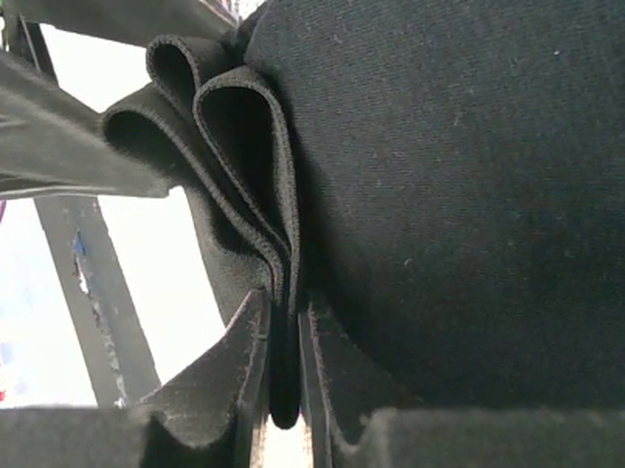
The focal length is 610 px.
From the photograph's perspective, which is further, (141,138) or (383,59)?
(141,138)

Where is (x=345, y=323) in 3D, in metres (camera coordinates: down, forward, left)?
(0.020, 0.138, -0.007)

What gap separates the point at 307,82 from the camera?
13.0 cm

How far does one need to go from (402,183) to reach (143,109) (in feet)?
0.19

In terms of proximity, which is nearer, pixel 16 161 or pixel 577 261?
pixel 577 261

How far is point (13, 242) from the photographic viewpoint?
510 millimetres

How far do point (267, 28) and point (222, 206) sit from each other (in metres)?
0.04

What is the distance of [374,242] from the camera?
126 millimetres

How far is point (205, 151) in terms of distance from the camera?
13.3cm

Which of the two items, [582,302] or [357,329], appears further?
[357,329]

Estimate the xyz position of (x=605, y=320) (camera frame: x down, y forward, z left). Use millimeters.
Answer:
(13, 95, -45)

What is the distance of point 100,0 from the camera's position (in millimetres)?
175

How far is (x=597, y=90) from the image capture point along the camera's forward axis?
0.09 meters

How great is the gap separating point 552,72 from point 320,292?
73 millimetres

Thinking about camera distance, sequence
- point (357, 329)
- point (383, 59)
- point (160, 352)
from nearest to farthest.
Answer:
1. point (383, 59)
2. point (357, 329)
3. point (160, 352)

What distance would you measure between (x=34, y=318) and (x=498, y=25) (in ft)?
1.58

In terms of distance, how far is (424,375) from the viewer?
126mm

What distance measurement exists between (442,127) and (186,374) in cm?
6.0

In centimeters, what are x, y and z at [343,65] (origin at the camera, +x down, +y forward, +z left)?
(-3.4, 12.3, -0.6)

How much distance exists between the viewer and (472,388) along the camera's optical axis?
0.12 m

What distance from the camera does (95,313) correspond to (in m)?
0.35

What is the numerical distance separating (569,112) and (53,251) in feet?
1.25

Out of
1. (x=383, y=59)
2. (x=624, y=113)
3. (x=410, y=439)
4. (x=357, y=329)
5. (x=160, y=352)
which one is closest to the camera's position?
(x=410, y=439)
